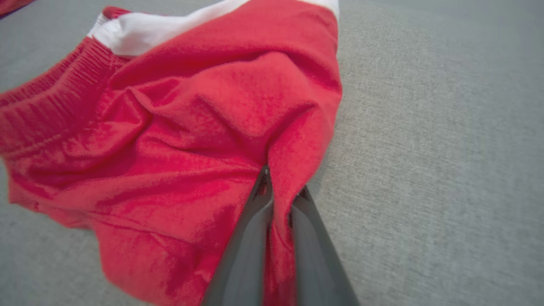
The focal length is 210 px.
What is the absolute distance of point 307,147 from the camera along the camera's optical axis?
0.282ft

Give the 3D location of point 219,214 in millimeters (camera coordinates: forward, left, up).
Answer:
(94, 23, -28)

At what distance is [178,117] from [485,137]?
0.573 ft

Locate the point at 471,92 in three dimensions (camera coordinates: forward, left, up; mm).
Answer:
(141, -140, 42)

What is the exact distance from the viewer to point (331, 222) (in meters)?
0.099

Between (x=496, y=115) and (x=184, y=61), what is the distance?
0.195 meters

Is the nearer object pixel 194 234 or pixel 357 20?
pixel 194 234

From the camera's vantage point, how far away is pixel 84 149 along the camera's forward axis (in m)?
0.112

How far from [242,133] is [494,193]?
132mm

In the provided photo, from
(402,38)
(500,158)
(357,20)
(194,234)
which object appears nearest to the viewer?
(194,234)

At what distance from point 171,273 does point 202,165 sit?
0.050 meters

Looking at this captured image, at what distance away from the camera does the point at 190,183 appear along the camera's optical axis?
10.5 cm

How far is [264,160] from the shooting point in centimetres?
10.3

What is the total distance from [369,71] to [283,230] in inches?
5.38

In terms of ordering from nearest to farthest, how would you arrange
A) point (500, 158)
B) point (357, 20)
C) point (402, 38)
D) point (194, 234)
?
point (194, 234), point (500, 158), point (402, 38), point (357, 20)

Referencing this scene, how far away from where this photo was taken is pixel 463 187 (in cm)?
10.5

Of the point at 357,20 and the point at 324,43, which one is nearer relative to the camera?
the point at 324,43

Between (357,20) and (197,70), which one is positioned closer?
(197,70)

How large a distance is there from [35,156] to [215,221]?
10.9cm

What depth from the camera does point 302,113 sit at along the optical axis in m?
0.090

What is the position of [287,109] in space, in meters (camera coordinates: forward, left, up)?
(0.089, -0.007, 0.018)

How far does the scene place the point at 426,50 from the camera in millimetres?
170

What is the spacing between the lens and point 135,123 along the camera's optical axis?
4.50 inches
